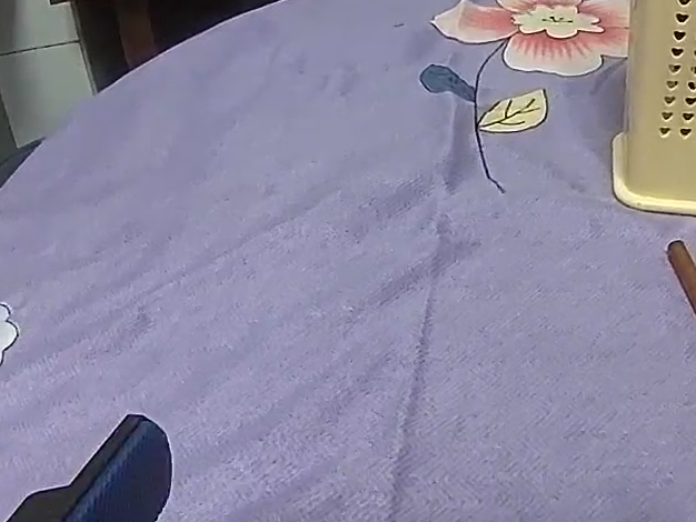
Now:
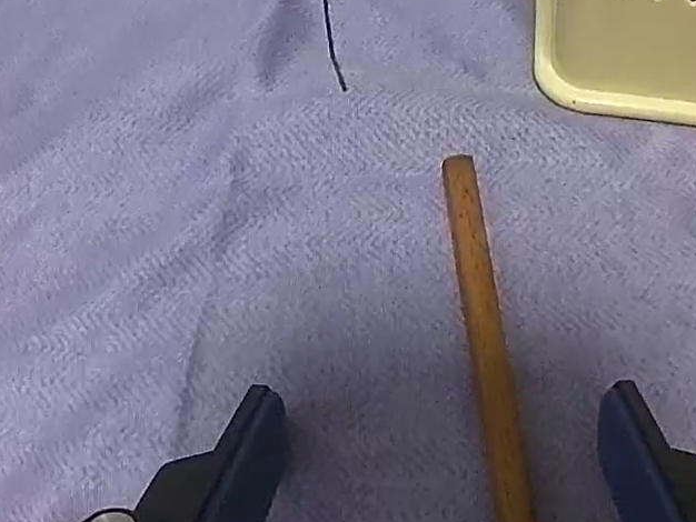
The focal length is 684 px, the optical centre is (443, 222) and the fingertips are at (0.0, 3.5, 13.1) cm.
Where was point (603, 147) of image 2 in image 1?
[657, 226]
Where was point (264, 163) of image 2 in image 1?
[457, 229]
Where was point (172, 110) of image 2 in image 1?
[394, 198]
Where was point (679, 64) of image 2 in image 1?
out of view
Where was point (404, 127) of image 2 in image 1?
[540, 212]
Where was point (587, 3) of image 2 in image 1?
[645, 144]
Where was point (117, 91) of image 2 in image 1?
[347, 186]
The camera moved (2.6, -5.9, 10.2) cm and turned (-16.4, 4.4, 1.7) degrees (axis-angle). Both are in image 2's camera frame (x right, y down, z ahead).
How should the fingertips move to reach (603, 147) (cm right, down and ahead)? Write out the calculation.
In image 1: (657, 226)
Lens distortion: small
With the camera's turn undone = (657, 226) rotated by (16.4, -4.4, -1.7) degrees = (605, 21)
Disparity in y = 21 - 147 = -126 px
Pixels from centre = 21 - 222 = -201 px
Depth = (focal length · move down - pixels from centre · move ahead) / disparity = (684 · (-5.9) - (-201) · 10.2) / (-126) = (-4035.6 - (-2050.2)) / (-126) = -1985.4 / (-126) = 15.8 cm
Right of the camera = (x - centre x) · depth / focal length = (603 - 443) · 15.8 / 684 = 3.7 cm
Down from the camera = (y - centre y) · depth / focal length = (147 - 222) · 15.8 / 684 = -1.7 cm
Offset = (right, down, depth) - fingertips = (3.7, -1.7, 15.8) - (0.0, 3.5, 13.1) = (3.7, -5.2, 2.7) cm
Would closing now pinch that exact spot? no
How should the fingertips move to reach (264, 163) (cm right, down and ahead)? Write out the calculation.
In image 1: (457, 229)
Lens distortion: small
With the camera's turn undone = (457, 229) rotated by (16.4, -4.4, -1.7) degrees = (401, 28)
Disparity in x = 401 - 264 = 137 px
Pixels from centre = 401 - 443 = -42 px
Depth = (focal length · move right - pixels from centre · move ahead) / disparity = (684 · 2.6 - (-42) · 10.2) / 137 = (1778.4 - (-428.4)) / 137 = 2206.8 / 137 = 16.1 cm
Right of the camera = (x - centre x) · depth / focal length = (264 - 443) · 16.1 / 684 = -4.2 cm
Down from the camera = (y - centre y) · depth / focal length = (163 - 222) · 16.1 / 684 = -1.4 cm
Offset = (right, down, depth) - fingertips = (-4.2, -1.4, 16.1) - (0.0, 3.5, 13.1) = (-4.2, -4.9, 3.0) cm
Would closing now pinch that exact spot? no
